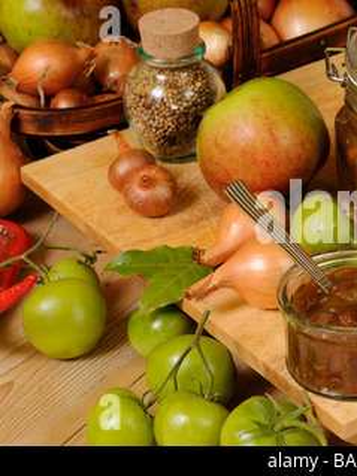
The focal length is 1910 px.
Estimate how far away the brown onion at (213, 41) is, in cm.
128.6
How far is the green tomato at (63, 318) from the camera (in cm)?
108.8
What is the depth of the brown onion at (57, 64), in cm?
125.1
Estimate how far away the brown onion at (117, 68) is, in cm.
128.1
